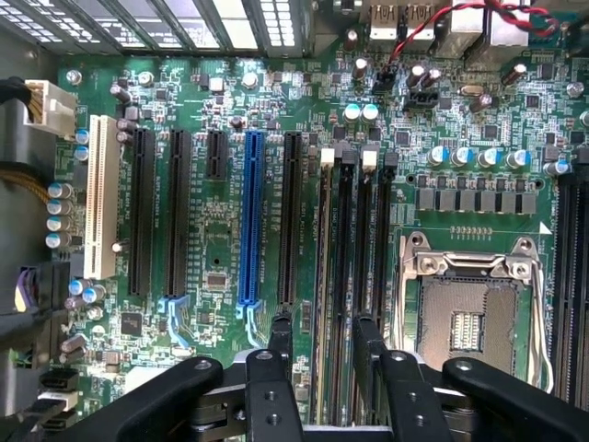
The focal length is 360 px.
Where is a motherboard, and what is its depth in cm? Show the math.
Pixel: (269, 188)
Endpoints: (70, 218), (555, 234)
Span in pixels = √((555 - 70)² + (234 - 218)²) = 485 px
Real span ≈ 26.4 cm
Distance from the camera = focal length × real span / span in pixels = 360 × 26.4 / 485 = 19.6 cm
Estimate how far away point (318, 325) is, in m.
0.20
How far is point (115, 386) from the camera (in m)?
0.20
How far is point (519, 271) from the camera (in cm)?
18.6
